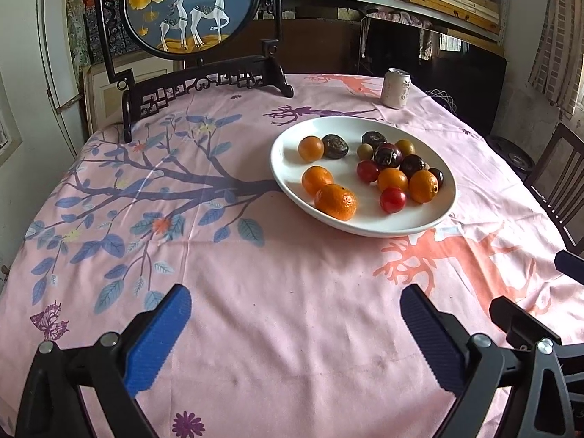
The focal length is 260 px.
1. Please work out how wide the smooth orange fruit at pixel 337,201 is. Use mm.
Somewhere near 44 millimeters.
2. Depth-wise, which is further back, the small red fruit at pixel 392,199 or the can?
The can is the more distant one.
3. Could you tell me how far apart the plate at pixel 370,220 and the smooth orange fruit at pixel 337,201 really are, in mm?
It's about 58 millimeters.
